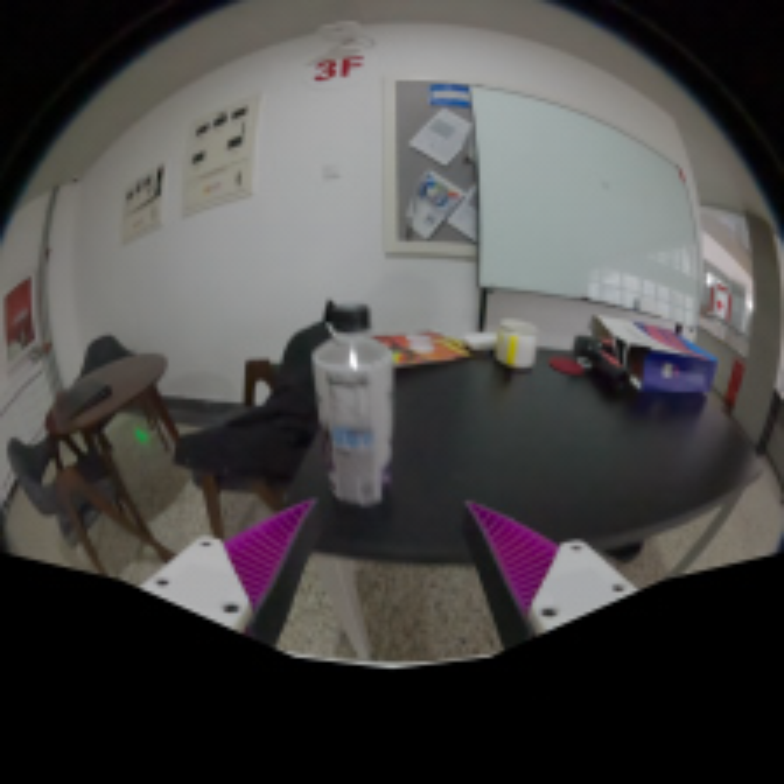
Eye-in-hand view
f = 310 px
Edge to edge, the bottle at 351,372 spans 2.3 in.
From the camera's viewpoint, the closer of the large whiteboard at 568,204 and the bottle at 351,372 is the bottle.
